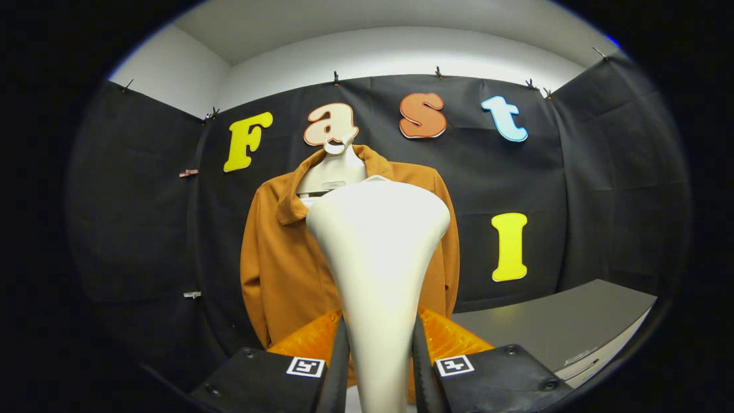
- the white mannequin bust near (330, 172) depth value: 16.1 in
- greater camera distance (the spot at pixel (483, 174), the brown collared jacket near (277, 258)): The spot at pixel (483, 174)
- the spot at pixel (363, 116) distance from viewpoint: 32.5 in
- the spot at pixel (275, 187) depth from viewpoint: 16.9 in
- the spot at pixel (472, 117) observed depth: 30.7 in
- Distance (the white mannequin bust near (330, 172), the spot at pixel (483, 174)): 25.3 in
